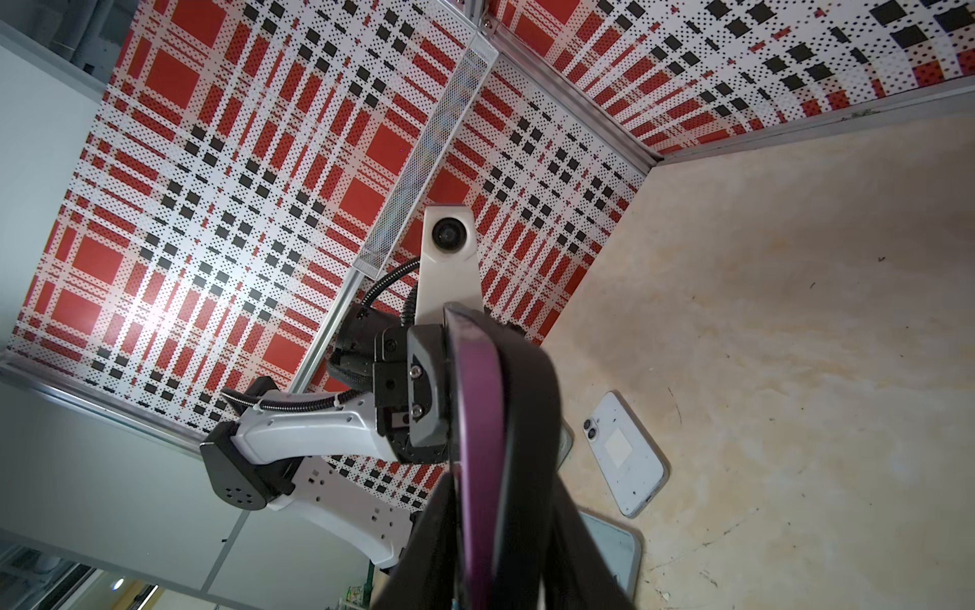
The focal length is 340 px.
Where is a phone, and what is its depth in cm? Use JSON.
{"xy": [635, 468], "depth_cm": 38.8}
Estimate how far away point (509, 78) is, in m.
0.699
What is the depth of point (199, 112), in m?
0.639
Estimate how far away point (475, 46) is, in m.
0.618
